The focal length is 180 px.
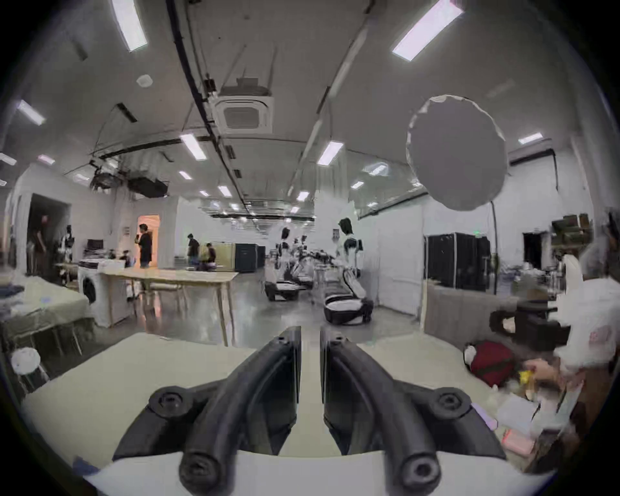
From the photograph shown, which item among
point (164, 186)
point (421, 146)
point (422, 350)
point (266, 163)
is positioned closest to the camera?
point (422, 350)

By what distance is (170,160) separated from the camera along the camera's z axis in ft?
20.436

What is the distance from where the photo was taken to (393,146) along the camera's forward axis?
5966 millimetres

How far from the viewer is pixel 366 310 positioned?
2432 mm

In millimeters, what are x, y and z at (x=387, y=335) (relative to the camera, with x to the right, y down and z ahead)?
(980, 1105, 2017)

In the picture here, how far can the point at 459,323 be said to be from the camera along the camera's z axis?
76.5cm

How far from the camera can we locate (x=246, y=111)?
7.625 feet

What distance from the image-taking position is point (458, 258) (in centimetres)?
314.9

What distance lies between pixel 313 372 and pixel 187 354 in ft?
2.219

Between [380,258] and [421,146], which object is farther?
[380,258]

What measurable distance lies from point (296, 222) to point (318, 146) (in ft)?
12.377

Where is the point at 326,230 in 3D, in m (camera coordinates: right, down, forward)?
(0.549, -0.620, 6.133)

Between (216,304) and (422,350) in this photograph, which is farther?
(216,304)

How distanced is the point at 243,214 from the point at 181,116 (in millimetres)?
5265

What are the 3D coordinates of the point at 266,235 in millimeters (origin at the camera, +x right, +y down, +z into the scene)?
(-2091, -619, 8601)

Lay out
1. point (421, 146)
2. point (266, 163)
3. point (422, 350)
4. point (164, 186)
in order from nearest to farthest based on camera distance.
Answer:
point (422, 350) < point (421, 146) < point (164, 186) < point (266, 163)

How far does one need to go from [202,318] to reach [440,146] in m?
3.458

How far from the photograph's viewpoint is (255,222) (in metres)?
8.514

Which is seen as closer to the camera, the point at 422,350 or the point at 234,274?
the point at 422,350

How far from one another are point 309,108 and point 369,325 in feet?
17.965

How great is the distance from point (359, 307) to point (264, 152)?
6.864 m

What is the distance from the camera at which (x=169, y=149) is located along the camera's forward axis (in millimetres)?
5451

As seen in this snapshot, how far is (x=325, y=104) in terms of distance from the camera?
3177 millimetres
